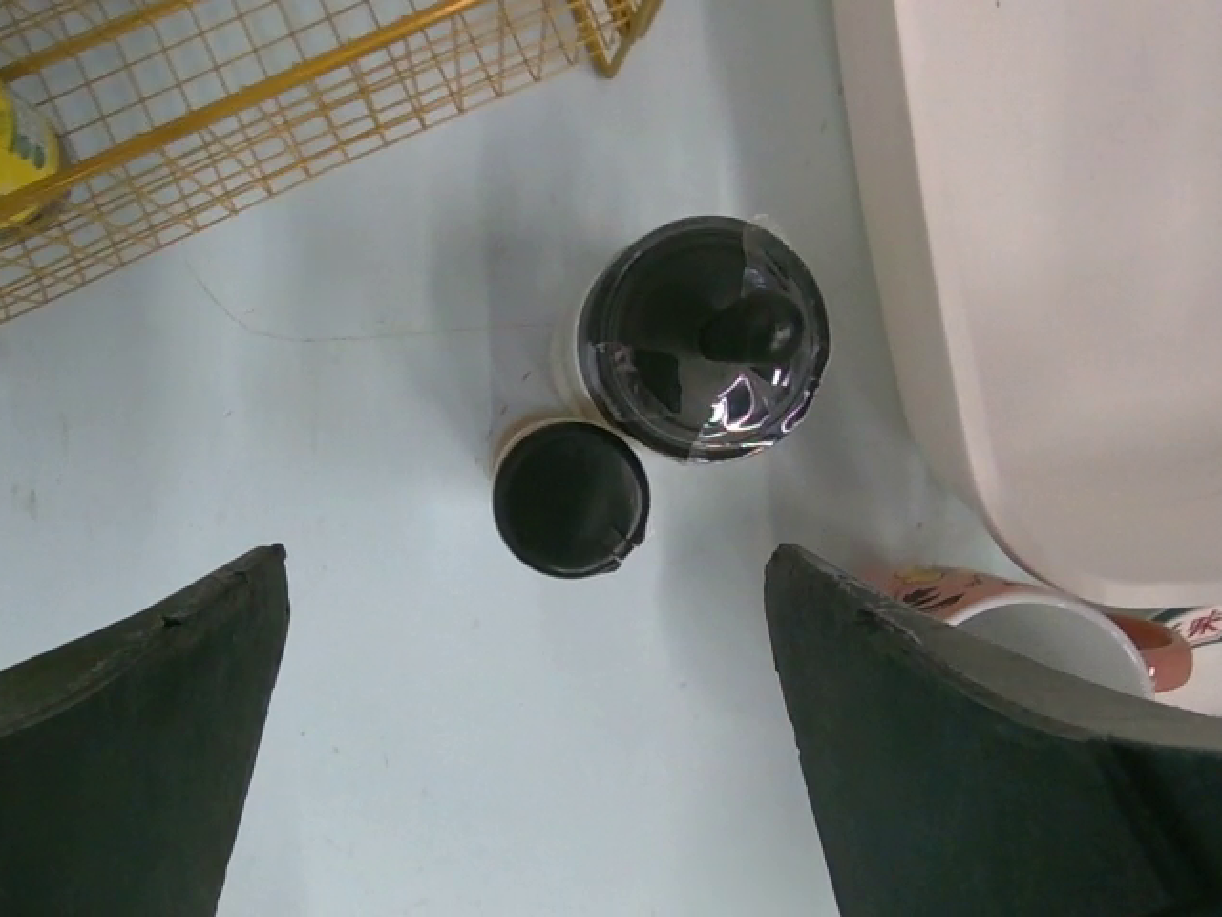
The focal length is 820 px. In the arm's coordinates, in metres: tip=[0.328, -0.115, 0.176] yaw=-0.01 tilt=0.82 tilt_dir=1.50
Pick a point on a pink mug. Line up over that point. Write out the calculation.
Pink mug: pixel (1121, 650)
Going straight down, the gripper lands at: (513, 522)
Error right in the picture: about 0.170 m
Error up in the picture: about -0.038 m
Picture right, in the arm's axes = (cos(yaw), sin(yaw)) = (cos(-0.01), sin(-0.01)) = (1.000, -0.010)
Picture up, in the arm's axes = (-sin(yaw), cos(yaw)) = (0.010, 1.000)
Move = error right * picture right + error up * picture up = 0.170 * (1.000, -0.010) + (-0.038) * (0.010, 1.000) = (0.170, -0.040) m
New position = tip + move = (0.328, -0.115) + (0.170, -0.040) = (0.498, -0.155) m
Distance to move = sqrt(0.170^2 + (-0.040)^2) = 0.175 m
Lined up before moving (within 0.02 m)? 0.175 >= 0.02, so no
